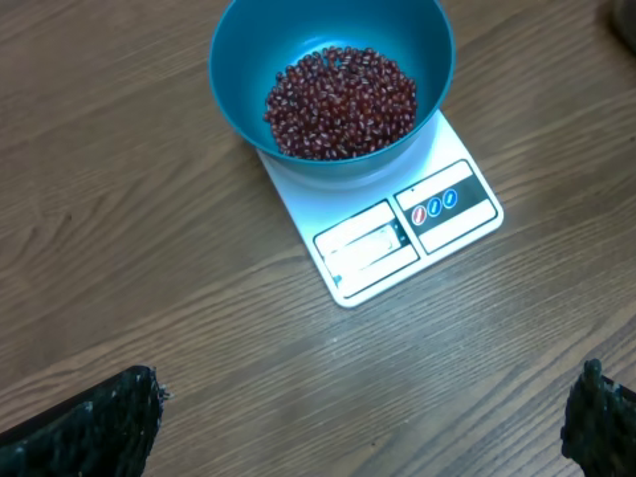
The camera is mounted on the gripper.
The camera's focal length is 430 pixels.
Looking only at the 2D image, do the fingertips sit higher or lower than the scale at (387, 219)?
lower
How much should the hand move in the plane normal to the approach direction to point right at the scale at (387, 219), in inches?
right 0.5 in; down 2.6 in
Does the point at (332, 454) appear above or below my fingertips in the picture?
below
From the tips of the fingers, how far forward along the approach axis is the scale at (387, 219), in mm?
245 mm
